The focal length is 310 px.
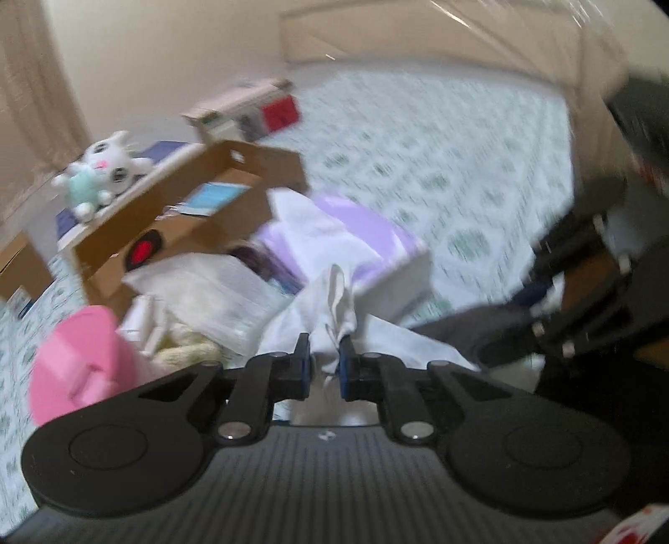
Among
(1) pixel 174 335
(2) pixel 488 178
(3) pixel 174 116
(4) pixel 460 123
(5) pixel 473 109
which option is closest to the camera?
(1) pixel 174 335

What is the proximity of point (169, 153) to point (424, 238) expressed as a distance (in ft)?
1.809

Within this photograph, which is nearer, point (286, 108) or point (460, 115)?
point (460, 115)

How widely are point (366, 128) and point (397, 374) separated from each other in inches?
22.92

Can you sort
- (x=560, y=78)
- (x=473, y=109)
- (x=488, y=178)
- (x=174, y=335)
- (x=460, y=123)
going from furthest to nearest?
(x=560, y=78), (x=473, y=109), (x=460, y=123), (x=488, y=178), (x=174, y=335)

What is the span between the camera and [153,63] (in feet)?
3.467

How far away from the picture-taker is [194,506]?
37 mm

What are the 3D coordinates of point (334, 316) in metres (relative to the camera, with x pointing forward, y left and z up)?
(0.142, -0.004, -0.023)

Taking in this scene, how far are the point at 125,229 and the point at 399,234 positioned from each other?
1.451 ft

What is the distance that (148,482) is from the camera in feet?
0.128

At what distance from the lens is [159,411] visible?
6.0 cm

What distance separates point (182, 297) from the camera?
0.251 meters

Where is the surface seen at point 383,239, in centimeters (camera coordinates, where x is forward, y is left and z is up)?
(24.2, -4.5, 2.0)

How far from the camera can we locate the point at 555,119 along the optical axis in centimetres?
54.5

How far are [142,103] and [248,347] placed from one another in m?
1.417

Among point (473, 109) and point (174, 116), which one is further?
point (174, 116)

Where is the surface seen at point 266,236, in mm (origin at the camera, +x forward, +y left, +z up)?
(292, 57, 27)

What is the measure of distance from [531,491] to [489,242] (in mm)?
315

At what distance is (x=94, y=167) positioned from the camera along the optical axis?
435 mm

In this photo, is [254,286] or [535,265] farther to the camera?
[254,286]

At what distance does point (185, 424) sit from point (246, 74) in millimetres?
1828

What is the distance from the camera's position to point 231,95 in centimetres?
65.9

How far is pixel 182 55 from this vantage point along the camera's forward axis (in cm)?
114.4
